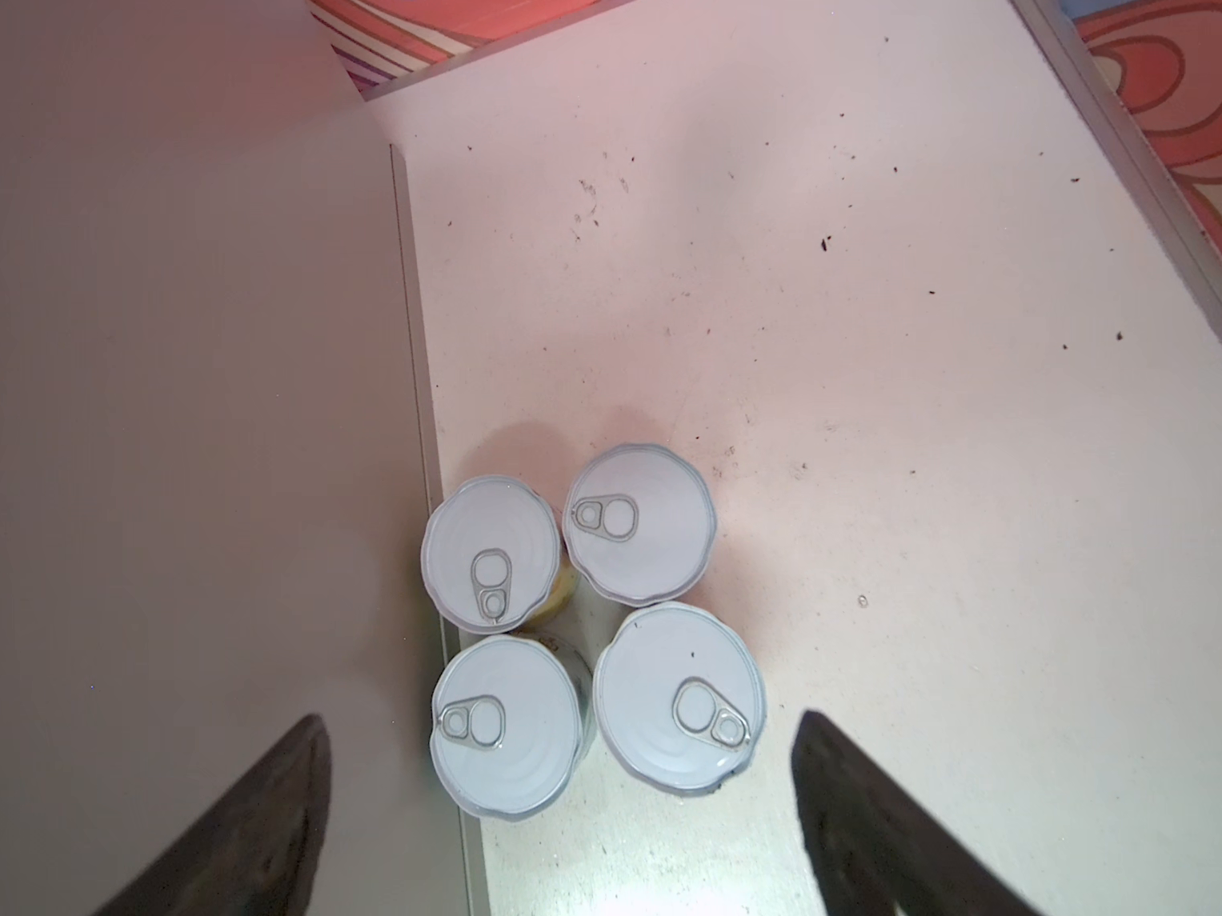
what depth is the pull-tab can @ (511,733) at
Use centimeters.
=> 25.2 cm or so.
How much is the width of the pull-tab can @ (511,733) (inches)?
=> Roughly 3.0 in.
